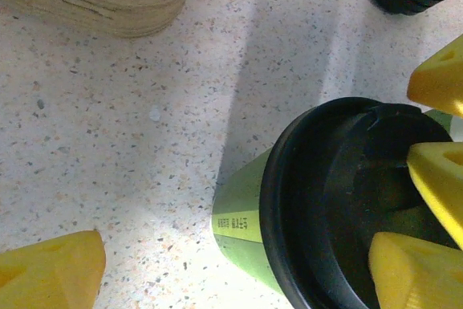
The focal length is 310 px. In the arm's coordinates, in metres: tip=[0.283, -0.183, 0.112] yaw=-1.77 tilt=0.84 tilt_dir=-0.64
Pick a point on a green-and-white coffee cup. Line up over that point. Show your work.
Green-and-white coffee cup: at (241, 224)
Going straight down, the gripper lands at: (159, 235)
Error right in the picture ≈ 0.021 m
Error up in the picture ≈ 0.007 m
Picture right, in the arm's axes = (cos(yaw), sin(yaw)) = (cos(-1.77), sin(-1.77)) = (-0.198, -0.980)
Picture up, in the arm's axes = (-sin(yaw), cos(yaw)) = (0.980, -0.198)
Move = error right × picture right + error up × picture up = 0.021 × (-0.198, -0.980) + 0.007 × (0.980, -0.198) = (0.003, -0.022) m
New position = tip + move = (0.283, -0.183) + (0.003, -0.022) = (0.286, -0.205) m
Distance to move = √(0.003² + (-0.022)²) = 0.022 m
Lined up before the move (within 0.02 m)? 0.022 ≥ 0.02, so no
